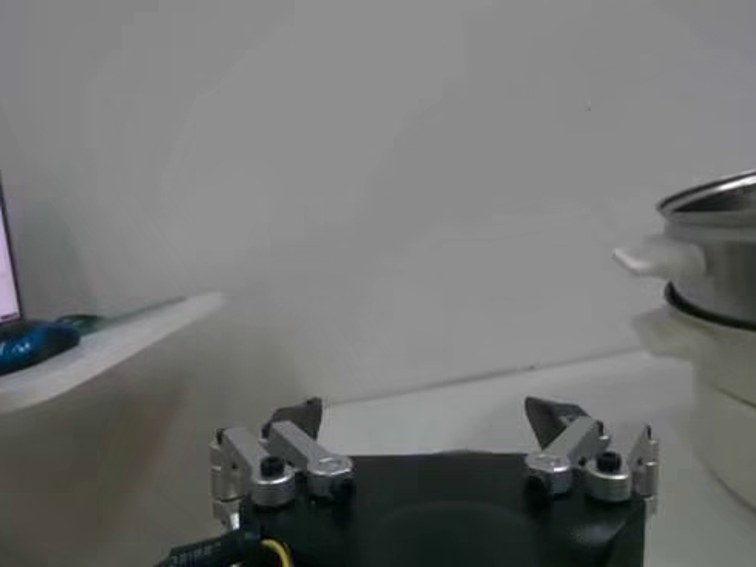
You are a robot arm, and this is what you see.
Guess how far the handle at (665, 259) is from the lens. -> Somewhere near 34.2 cm.
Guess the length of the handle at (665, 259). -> Around 5.9 cm long.
